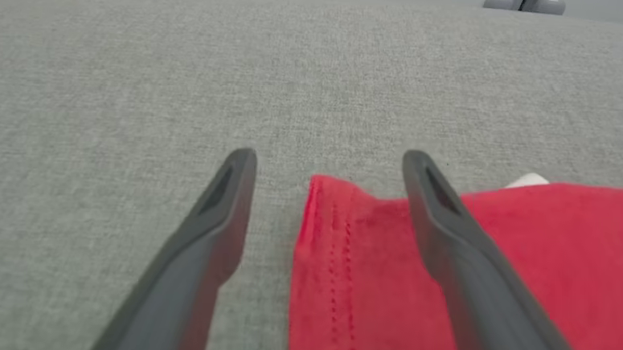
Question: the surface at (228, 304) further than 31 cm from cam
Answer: Nope

